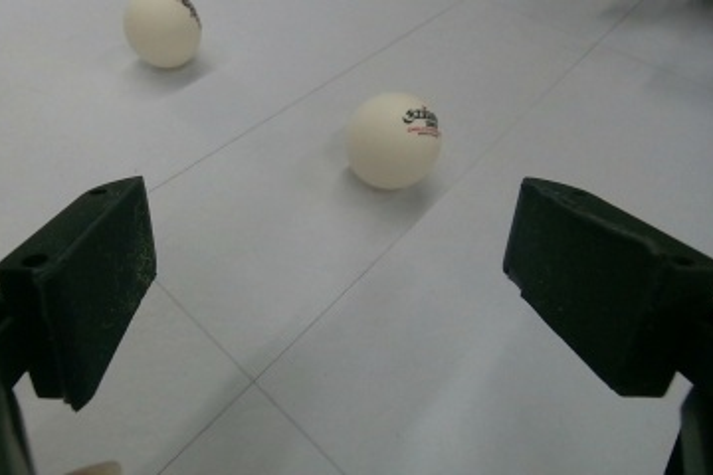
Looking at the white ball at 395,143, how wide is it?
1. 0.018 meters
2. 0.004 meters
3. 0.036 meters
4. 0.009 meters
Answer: 3
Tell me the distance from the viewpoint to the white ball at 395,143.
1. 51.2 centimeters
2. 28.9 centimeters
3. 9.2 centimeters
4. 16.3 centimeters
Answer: 4
